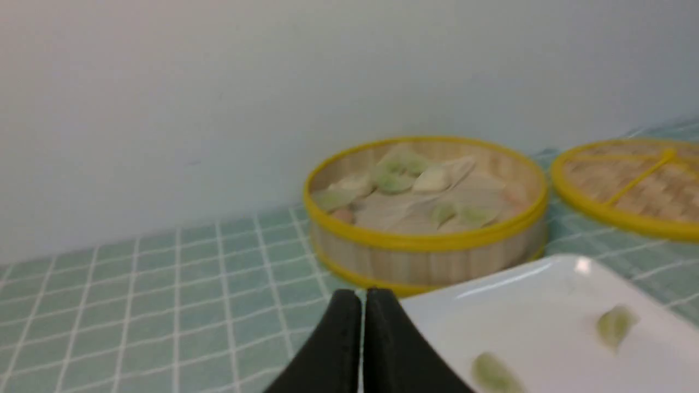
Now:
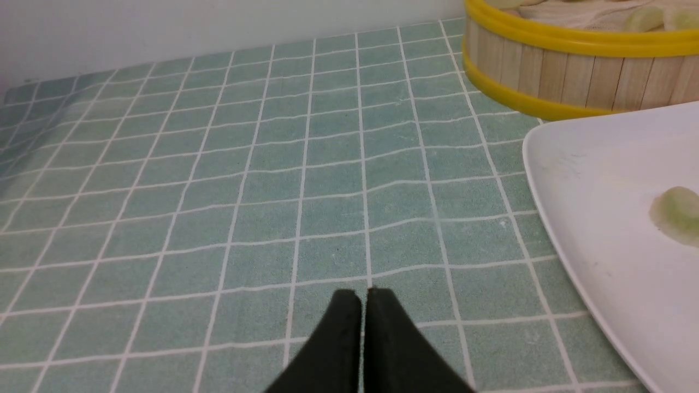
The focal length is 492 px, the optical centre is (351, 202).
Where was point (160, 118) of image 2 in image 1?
[20, 327]
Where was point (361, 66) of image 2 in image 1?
[224, 255]
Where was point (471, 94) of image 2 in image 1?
[323, 275]
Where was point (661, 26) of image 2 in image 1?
[454, 215]
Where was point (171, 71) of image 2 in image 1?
[30, 272]
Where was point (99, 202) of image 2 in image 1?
out of view
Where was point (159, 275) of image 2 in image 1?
out of view
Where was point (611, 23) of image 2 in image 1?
[419, 214]
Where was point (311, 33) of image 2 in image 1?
[175, 222]
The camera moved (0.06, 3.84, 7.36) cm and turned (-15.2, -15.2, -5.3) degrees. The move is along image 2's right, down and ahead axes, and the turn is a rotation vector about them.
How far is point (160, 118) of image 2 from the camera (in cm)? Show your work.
Same point in image 1: (20, 327)
Lens distortion: small
Corrected for the turn = (20, 327) rotated by (15.2, 15.2, 5.3) degrees = (186, 165)
Disparity in y = 165 - 118 = 47 px
Pixels from centre = 165 - 202 = -37 px
Depth = (focal length * move down - pixels from centre * move ahead) / disparity = (492 * 3.84 - (-37) * 7.36) / 47 = (1889.28 - (-272.32)) / 47 = 2161.6 / 47 = 46.0 cm
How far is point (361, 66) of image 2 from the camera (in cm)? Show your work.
Same point in image 1: (224, 255)
Lens distortion: small
Corrected for the turn = (224, 255) rotated by (15.2, 15.2, 5.3) degrees = (359, 118)
Disparity in y = 118 - 66 = 52 px
Pixels from centre = 118 - 202 = -84 px
Depth = (focal length * move down - pixels from centre * move ahead) / disparity = (492 * 3.84 - (-84) * 7.36) / 52 = (1889.28 - (-618.24)) / 52 = 2507.52 / 52 = 48.2 cm
